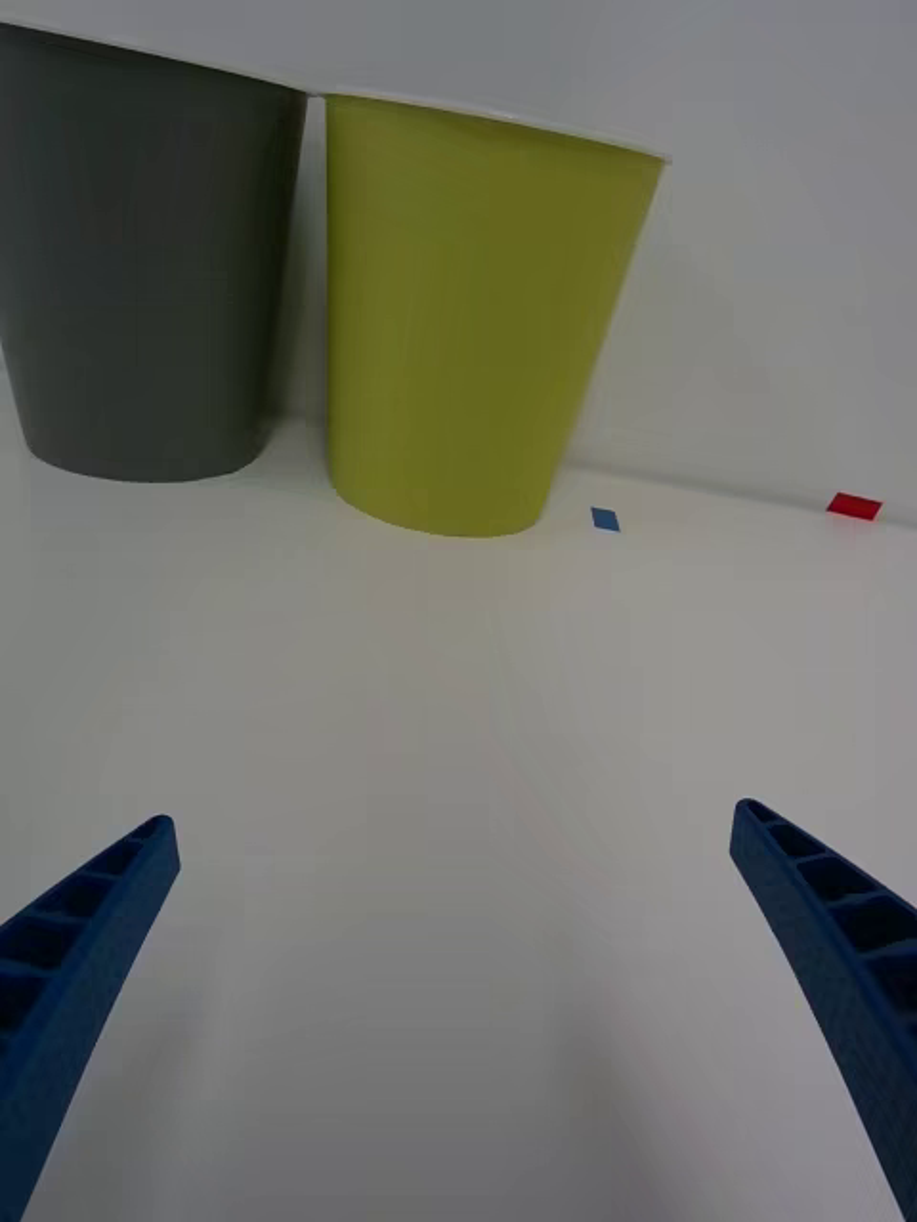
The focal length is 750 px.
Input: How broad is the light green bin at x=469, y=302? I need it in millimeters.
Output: The real width of the light green bin at x=469, y=302 is roughly 167 millimeters.
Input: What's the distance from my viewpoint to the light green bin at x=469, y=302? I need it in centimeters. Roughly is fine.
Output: From where the picture was taken, the light green bin at x=469, y=302 is about 41 centimeters away.
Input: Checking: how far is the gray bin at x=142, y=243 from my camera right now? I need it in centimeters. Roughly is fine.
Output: The range from the camera to the gray bin at x=142, y=243 is 40 centimeters.
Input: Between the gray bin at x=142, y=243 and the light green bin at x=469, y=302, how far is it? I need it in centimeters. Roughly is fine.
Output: The direct distance between the light green bin at x=469, y=302 and the gray bin at x=142, y=243 works out to 18 centimeters.
